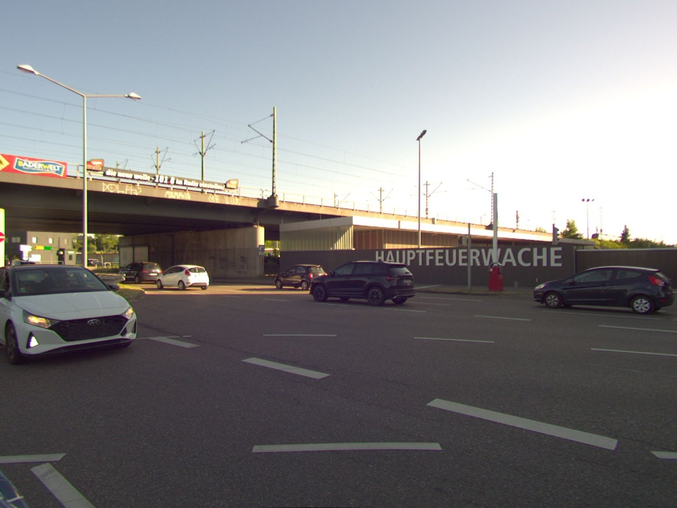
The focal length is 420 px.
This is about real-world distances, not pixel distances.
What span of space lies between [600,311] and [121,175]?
29208mm

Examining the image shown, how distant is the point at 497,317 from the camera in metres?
12.0

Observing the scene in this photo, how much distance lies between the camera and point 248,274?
3921 cm

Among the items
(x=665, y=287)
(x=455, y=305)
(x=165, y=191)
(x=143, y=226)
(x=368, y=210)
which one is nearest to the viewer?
(x=665, y=287)

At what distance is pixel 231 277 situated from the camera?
40.8 metres

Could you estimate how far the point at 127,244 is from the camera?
53784mm

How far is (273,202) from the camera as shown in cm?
3788

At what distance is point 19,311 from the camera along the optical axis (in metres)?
6.26

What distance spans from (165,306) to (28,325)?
27.2ft

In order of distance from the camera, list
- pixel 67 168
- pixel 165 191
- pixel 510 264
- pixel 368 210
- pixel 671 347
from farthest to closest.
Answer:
1. pixel 368 210
2. pixel 165 191
3. pixel 67 168
4. pixel 510 264
5. pixel 671 347

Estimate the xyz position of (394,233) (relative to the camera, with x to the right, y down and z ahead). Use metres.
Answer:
(5.08, -1.87, 38.92)

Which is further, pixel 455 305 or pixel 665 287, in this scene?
pixel 455 305

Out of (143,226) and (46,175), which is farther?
(143,226)

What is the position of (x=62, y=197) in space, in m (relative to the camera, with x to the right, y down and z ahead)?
(-19.41, -3.86, 28.64)

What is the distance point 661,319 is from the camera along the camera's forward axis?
39.4ft

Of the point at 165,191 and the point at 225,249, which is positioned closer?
the point at 165,191

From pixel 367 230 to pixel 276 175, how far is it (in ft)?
31.8

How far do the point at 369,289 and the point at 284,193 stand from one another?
26325mm

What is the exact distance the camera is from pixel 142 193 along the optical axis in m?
30.4

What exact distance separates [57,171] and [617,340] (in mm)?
30731

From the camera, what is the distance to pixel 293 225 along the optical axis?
36.6 m

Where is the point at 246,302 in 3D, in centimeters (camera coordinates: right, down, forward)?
(-367, 187, 1661)

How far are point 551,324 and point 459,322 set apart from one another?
2256 millimetres
